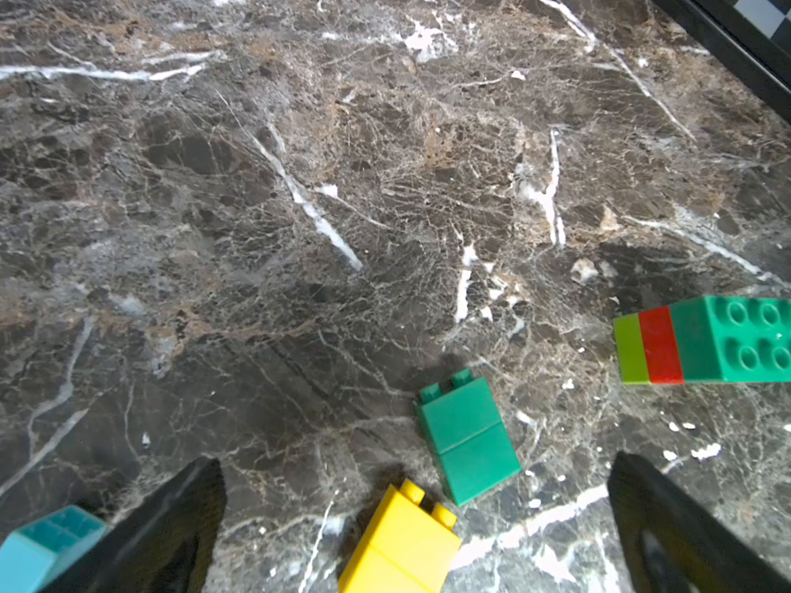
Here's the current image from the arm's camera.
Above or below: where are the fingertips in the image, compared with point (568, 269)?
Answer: Below.
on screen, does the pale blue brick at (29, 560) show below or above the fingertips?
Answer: Below.
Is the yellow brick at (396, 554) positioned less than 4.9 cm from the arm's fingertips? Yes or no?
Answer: No.
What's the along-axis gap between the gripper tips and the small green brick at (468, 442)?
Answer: 5.2 cm.
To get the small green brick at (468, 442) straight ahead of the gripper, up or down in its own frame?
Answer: Down.
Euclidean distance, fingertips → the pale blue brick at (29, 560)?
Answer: 12.0 cm.
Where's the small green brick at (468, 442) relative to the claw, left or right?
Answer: Right.
